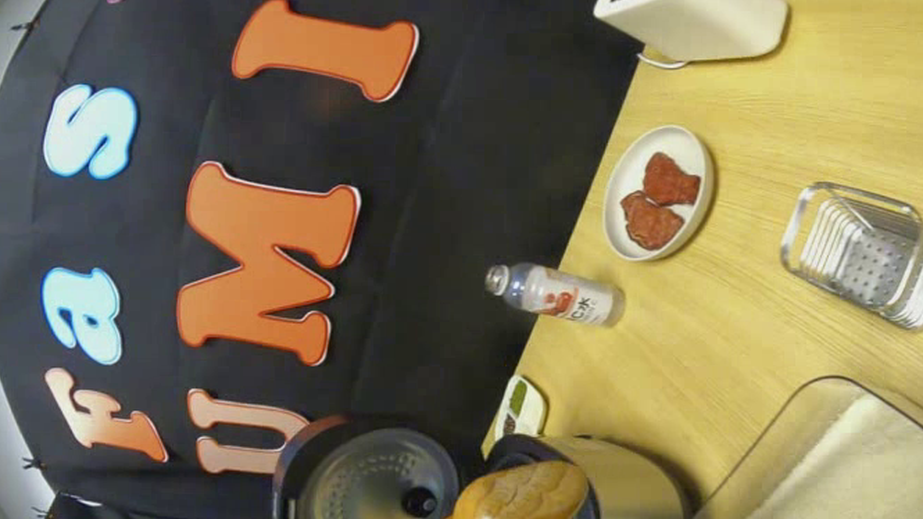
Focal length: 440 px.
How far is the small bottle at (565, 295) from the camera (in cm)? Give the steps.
True size: about 20.0 cm
Opposite edges: (486, 277), (623, 308)
Apparent size = sqrt((623 - 486)^2 + (308 - 277)^2) = 140 px
Distance = focal length * true size / apparent size = 440 * 20.0 / 140 = 62.9 cm
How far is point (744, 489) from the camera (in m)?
0.346
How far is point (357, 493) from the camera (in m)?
0.432
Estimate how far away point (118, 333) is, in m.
0.679
